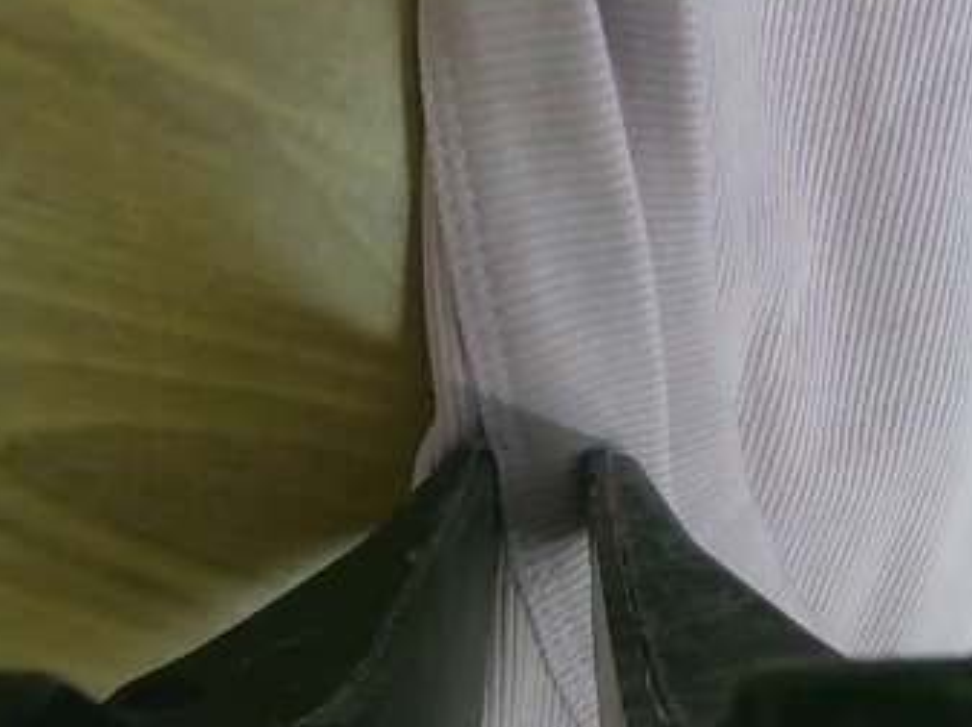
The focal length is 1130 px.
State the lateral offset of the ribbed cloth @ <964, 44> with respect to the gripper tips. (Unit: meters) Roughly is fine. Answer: Roughly 0.06 m to the right for the ribbed cloth @ <964, 44>.
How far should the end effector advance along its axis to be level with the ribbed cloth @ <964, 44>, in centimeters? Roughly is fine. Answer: Roughly 6 cm ahead of the tips.
